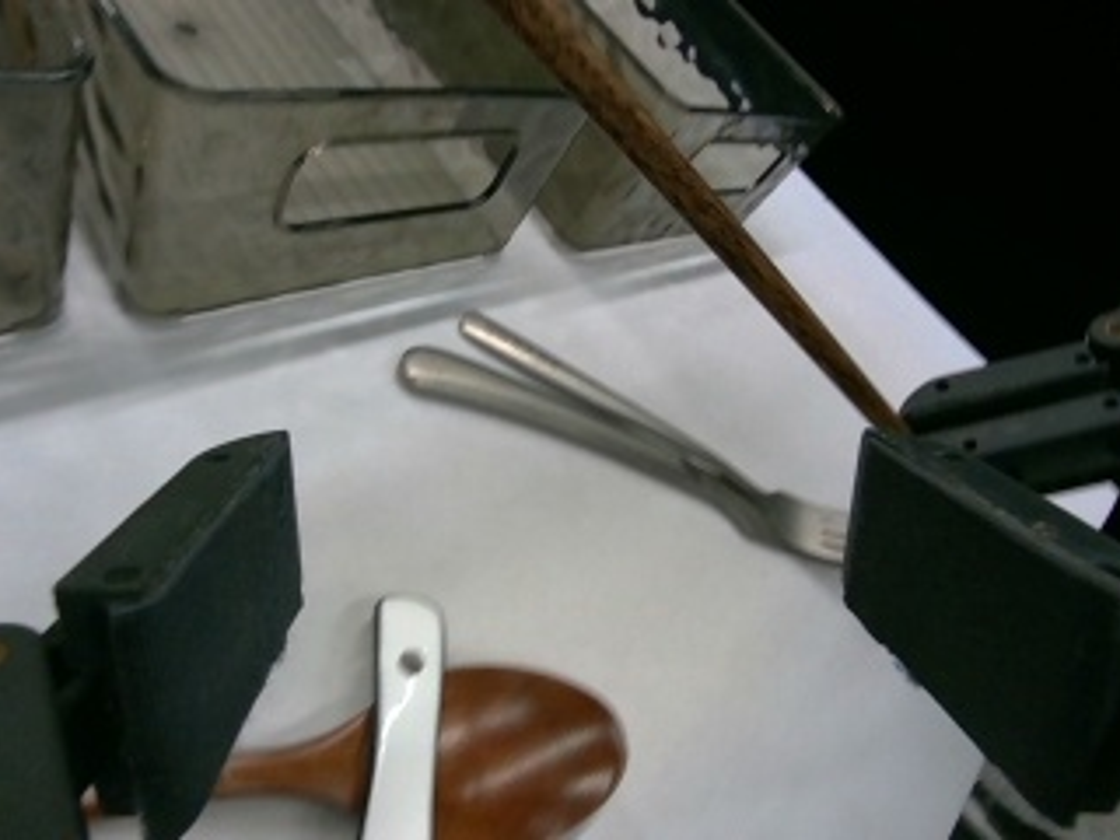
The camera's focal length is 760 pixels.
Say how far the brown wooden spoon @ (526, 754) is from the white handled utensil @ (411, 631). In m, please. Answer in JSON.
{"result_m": 0.038}

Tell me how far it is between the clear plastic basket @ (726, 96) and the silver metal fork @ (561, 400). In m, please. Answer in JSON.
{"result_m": 0.242}

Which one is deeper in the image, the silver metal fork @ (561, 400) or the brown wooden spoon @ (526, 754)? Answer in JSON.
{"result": "silver metal fork"}

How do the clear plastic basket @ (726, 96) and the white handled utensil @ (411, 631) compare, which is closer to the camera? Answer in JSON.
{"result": "white handled utensil"}

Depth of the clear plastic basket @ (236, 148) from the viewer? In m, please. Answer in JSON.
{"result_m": 0.174}

